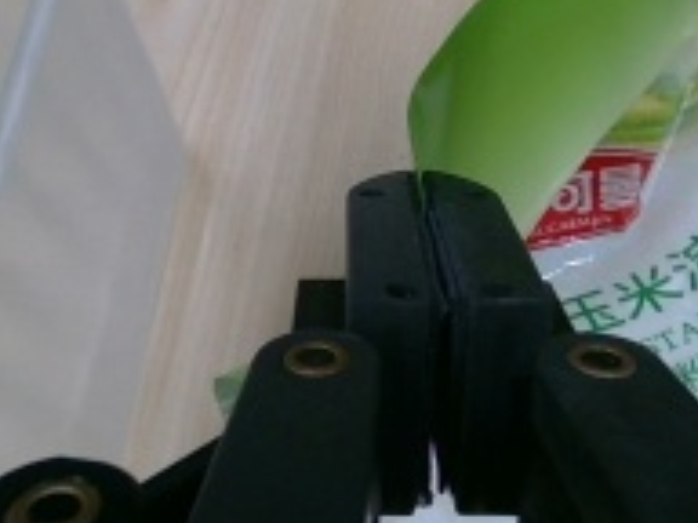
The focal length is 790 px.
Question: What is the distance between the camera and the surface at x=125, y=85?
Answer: 153 mm

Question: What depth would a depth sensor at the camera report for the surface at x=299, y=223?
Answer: 198 mm

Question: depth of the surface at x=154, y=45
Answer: 223 mm

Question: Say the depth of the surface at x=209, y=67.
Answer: 218 mm

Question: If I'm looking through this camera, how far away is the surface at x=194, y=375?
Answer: 188 mm

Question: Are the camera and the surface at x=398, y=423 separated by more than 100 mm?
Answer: No

